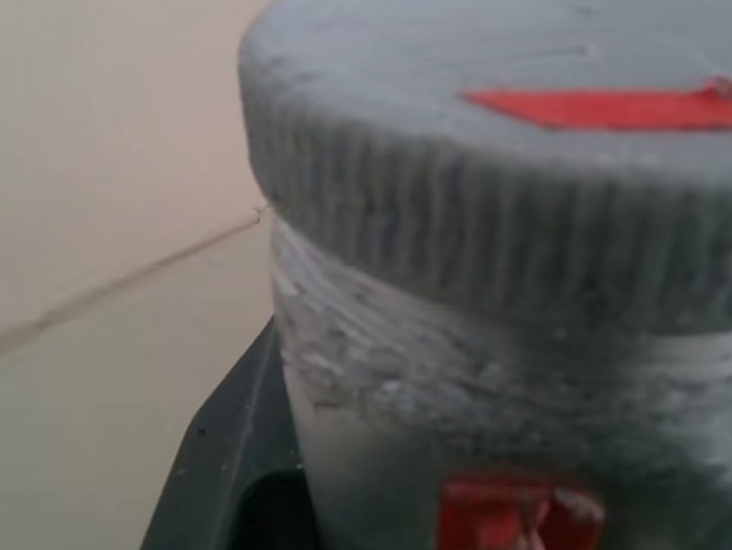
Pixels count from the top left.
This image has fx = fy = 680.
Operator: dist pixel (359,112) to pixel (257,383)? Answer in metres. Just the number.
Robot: 0.033
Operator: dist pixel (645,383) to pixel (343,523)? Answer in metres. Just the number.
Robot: 0.029
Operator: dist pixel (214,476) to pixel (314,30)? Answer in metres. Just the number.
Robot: 0.042
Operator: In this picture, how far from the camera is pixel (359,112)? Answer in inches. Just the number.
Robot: 2.0
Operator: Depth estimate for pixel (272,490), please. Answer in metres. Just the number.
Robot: 0.063
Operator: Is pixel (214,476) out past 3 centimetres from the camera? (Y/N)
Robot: Y
